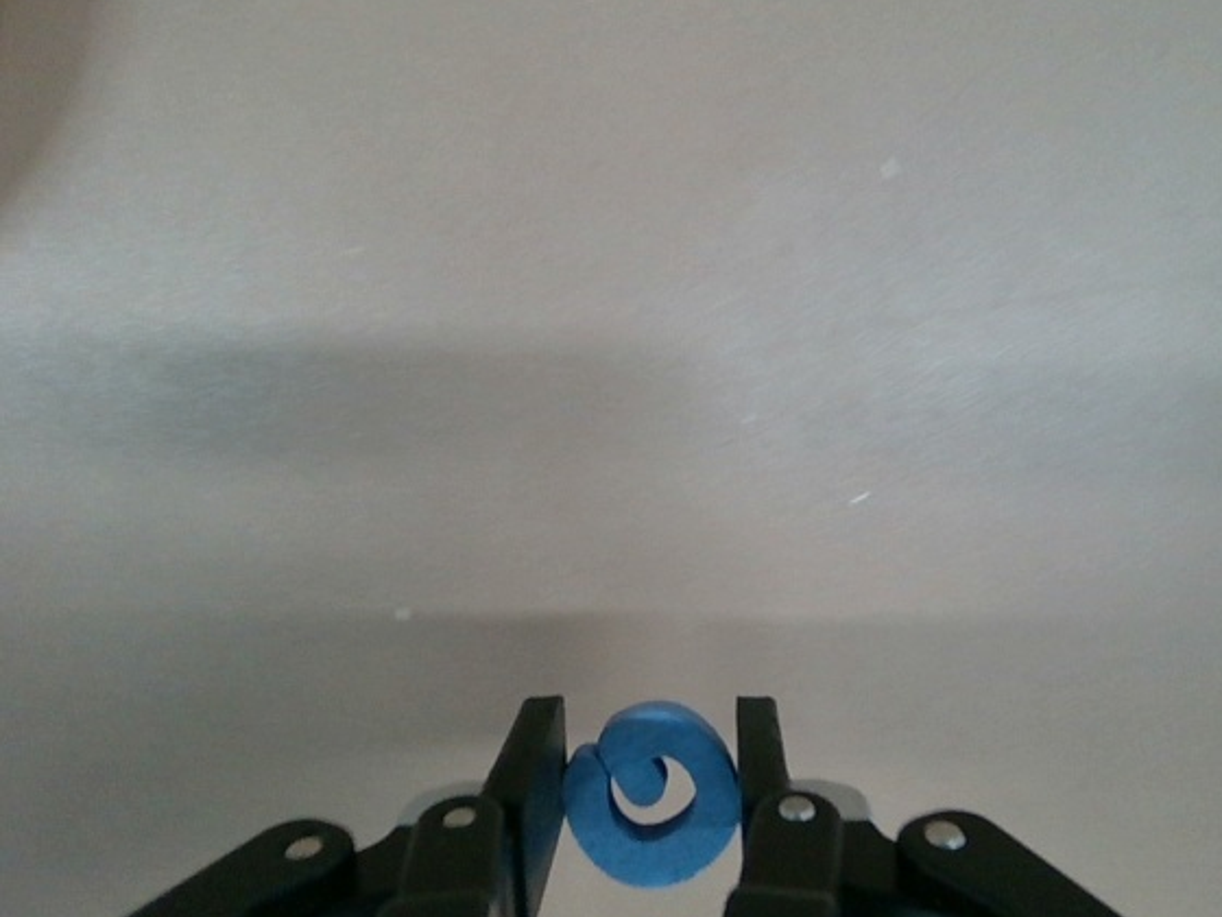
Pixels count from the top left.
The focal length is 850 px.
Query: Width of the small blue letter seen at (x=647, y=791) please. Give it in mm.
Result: 31 mm wide.
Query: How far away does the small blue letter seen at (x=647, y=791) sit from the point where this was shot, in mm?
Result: About 151 mm.
